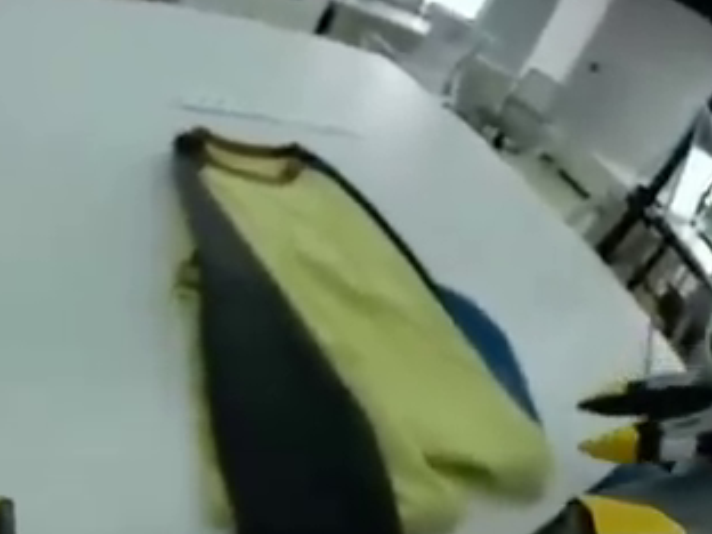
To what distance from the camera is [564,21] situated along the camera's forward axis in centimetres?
381.7

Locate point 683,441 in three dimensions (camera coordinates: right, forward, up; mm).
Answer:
(260, 295, -126)

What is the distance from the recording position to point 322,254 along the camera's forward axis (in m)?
0.427

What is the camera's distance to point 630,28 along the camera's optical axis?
4.150 metres

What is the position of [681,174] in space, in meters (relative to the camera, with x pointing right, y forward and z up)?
(0.757, 0.920, 0.222)

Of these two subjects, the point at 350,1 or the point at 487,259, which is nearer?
the point at 487,259

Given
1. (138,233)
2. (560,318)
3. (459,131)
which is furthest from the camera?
(459,131)

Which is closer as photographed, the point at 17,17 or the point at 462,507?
the point at 462,507

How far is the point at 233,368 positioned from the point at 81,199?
21.3 centimetres

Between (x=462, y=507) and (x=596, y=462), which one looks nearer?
(x=462, y=507)

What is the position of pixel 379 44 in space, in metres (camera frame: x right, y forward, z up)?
(0.154, 2.350, 1.160)

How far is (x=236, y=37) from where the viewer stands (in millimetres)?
911

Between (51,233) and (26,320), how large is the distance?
8.9cm

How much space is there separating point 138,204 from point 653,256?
1.980m

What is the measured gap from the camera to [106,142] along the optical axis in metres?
0.433

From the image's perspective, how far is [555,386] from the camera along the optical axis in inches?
18.35

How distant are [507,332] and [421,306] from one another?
130 mm

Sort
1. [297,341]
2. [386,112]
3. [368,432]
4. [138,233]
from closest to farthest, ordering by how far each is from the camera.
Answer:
[368,432] → [297,341] → [138,233] → [386,112]

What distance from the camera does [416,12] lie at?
177.39 inches

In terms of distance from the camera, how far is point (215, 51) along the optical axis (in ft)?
2.591

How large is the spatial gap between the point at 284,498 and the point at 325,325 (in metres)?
0.154

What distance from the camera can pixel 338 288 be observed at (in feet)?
1.334

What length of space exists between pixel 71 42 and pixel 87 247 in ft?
1.633
